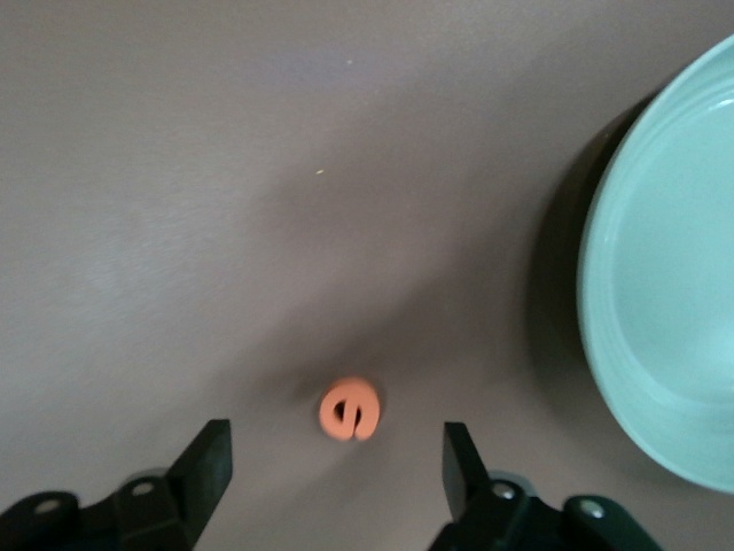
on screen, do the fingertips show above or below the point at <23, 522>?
above

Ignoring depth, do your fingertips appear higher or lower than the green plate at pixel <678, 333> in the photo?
lower

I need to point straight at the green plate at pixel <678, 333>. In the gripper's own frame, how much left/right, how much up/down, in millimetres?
right by 148 millimetres / up by 31 millimetres

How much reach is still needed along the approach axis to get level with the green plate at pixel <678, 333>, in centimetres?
about 3.4 centimetres

